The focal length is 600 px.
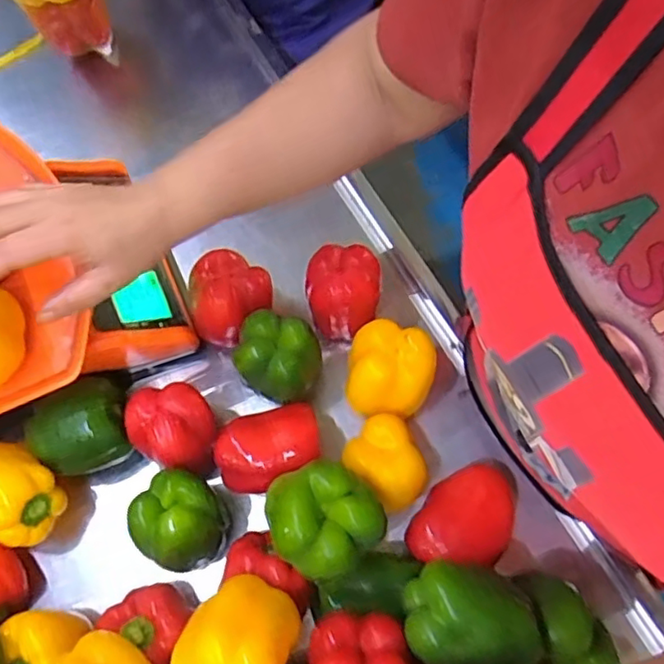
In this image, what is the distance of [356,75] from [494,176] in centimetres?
17.6

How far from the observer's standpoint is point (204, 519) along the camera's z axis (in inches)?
19.01

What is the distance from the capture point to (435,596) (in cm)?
41.9

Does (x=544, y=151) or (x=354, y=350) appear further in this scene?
(x=354, y=350)

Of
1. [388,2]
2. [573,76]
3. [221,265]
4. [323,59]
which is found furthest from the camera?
[221,265]

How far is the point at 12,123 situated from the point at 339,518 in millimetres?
703

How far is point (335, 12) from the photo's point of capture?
0.803 m

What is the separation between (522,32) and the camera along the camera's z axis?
27.3 cm

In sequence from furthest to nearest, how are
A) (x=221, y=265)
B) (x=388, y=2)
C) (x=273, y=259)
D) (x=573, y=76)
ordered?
(x=273, y=259), (x=221, y=265), (x=388, y=2), (x=573, y=76)

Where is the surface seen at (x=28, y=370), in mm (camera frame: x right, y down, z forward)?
(-257, 32, 505)

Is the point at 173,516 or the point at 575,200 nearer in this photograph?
the point at 575,200

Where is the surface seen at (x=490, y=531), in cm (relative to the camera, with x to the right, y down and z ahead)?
(13.0, 16.4, 48.9)

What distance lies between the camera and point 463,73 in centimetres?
32.9

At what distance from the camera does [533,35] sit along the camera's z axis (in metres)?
0.268

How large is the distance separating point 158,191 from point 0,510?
29.3 cm

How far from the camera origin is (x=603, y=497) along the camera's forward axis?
305mm

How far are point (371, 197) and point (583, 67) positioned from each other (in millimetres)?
429

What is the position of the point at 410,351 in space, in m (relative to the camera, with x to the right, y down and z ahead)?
(0.069, 0.017, 0.526)

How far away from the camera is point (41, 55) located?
2.587ft

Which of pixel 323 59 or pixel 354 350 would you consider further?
pixel 354 350

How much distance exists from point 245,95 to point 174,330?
545 mm

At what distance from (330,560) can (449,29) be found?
357mm

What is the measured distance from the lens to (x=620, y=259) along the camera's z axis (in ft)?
0.877
